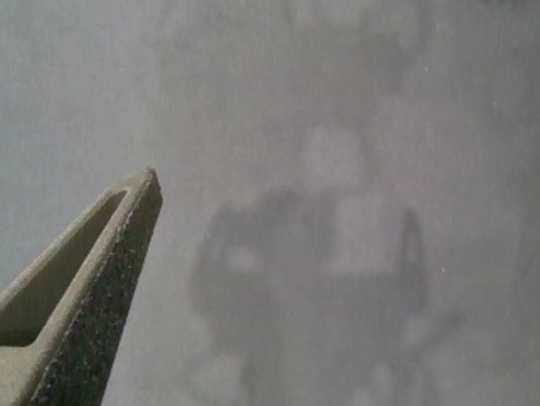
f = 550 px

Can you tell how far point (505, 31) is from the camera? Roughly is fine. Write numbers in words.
twelve inches

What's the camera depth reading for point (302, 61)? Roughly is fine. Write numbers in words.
twelve inches

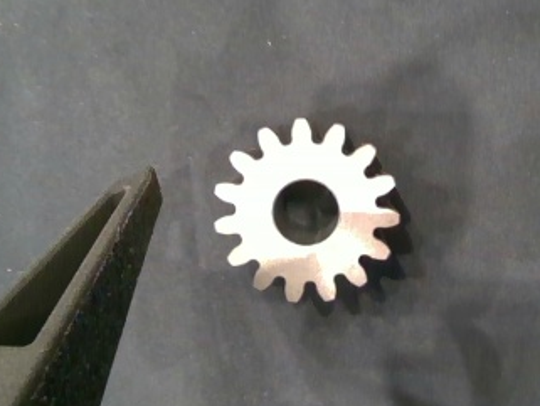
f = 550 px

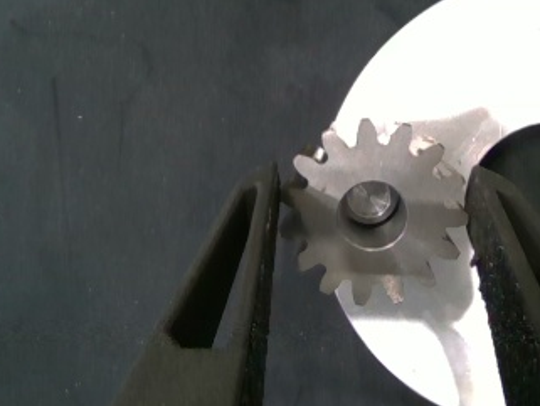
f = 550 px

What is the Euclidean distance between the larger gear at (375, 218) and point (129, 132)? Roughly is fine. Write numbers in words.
four inches

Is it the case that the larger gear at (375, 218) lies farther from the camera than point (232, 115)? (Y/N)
N

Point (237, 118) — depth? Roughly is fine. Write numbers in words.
seven inches

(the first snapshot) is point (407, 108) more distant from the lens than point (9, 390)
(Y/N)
Y

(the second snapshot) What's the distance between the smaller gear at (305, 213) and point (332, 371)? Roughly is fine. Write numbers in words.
two inches

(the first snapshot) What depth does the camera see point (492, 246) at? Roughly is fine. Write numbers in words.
twelve inches

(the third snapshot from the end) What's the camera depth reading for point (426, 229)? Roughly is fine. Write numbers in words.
twelve inches

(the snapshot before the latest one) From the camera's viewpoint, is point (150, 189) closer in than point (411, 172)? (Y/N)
Y

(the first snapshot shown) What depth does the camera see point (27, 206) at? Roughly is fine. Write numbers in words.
twelve inches

